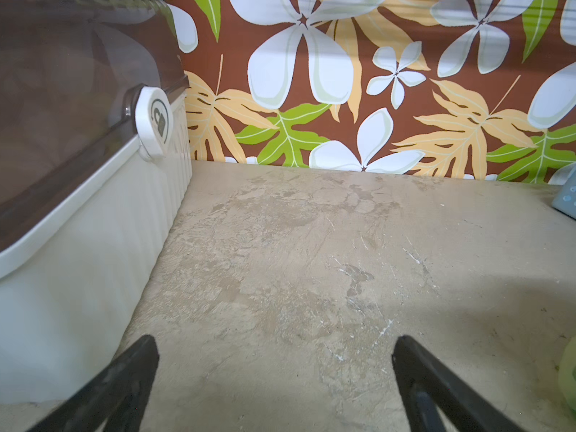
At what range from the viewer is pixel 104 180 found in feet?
0.479

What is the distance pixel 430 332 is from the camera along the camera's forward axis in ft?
0.753

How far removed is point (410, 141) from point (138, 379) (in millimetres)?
536

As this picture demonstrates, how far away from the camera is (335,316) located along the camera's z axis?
0.764 feet

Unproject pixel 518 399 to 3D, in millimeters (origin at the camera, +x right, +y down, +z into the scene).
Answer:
(175, 131, 194)

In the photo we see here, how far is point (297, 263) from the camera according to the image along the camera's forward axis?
0.280m

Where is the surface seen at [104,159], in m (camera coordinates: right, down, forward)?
(-0.118, -0.034, 0.149)

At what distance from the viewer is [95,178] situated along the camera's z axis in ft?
0.453

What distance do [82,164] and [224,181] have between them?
10.96 inches

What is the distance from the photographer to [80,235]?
13.0cm

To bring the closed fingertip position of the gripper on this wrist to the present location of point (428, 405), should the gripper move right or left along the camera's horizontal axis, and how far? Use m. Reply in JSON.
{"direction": "right", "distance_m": 0.052}

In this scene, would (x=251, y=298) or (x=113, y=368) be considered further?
(x=251, y=298)

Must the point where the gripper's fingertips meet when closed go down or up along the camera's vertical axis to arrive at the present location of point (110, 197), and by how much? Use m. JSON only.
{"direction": "up", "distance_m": 0.061}

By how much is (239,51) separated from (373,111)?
0.258 m

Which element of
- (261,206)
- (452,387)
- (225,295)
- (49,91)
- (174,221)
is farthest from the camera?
(261,206)

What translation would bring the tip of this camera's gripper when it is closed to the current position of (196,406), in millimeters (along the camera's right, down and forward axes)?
(-60, 76, 73)

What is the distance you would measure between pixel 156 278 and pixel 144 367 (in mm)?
184

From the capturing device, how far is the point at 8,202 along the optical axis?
9.6cm

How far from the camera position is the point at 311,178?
17.45 inches

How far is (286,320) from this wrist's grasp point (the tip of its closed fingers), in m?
0.135

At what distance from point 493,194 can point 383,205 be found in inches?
8.66

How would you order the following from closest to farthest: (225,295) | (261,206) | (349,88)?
(225,295) < (261,206) < (349,88)

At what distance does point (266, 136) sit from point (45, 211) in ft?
1.342

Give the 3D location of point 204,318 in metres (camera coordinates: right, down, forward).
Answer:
(-0.077, 0.088, 0.218)

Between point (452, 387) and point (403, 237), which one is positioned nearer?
point (452, 387)

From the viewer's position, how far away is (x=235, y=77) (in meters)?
0.423

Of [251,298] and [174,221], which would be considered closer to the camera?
[251,298]
